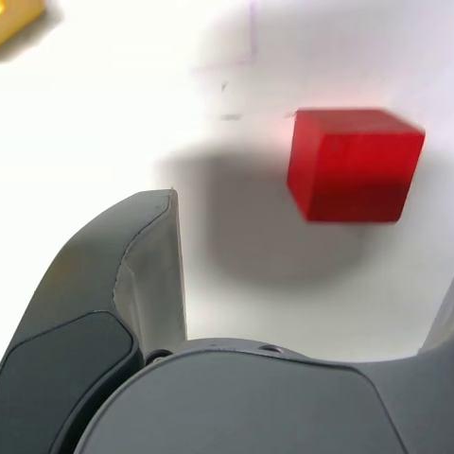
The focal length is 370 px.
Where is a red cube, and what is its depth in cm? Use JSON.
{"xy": [353, 164], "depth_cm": 14.5}
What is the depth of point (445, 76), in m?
0.163
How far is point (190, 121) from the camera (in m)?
0.180
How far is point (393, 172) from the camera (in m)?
0.146
